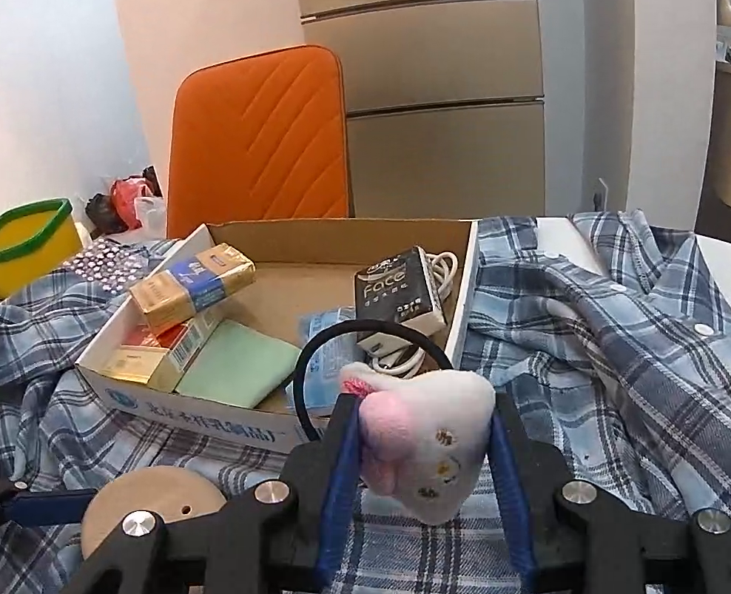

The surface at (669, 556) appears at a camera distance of 5.5 cm.
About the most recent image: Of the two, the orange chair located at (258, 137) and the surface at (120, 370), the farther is the orange chair located at (258, 137).
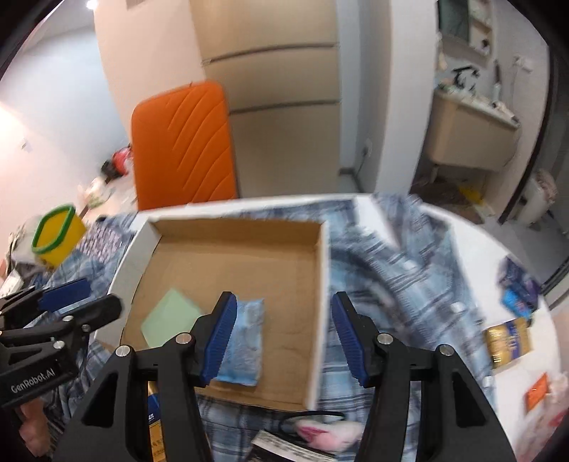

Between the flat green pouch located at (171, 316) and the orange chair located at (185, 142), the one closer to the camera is the flat green pouch.
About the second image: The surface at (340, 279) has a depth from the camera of 23.0 cm.
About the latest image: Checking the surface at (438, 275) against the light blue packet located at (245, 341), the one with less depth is the light blue packet located at (245, 341).
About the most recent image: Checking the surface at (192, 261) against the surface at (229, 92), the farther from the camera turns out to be the surface at (229, 92).
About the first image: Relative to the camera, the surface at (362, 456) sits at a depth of 11.1 cm.
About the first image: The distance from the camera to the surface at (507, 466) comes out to 8.8 cm.
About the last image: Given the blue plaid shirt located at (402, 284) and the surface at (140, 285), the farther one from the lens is the surface at (140, 285).
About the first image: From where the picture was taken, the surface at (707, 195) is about 128.2 cm away.
